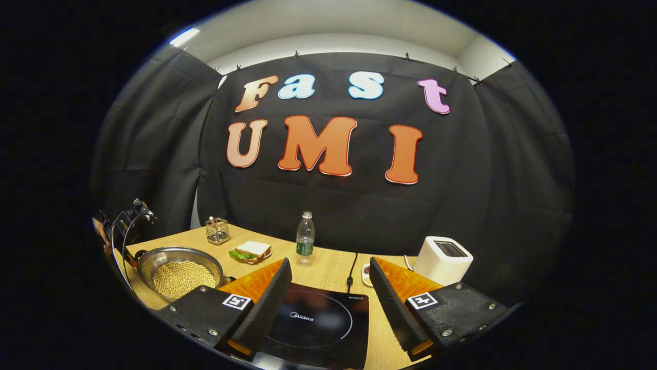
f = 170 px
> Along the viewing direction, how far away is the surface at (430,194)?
Approximately 0.650 meters.
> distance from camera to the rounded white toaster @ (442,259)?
Approximately 0.305 meters.
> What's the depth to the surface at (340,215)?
Approximately 0.739 meters.
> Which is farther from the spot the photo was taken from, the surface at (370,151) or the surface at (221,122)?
The surface at (221,122).
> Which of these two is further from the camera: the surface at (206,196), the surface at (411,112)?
The surface at (206,196).
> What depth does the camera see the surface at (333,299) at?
Approximately 0.305 meters.
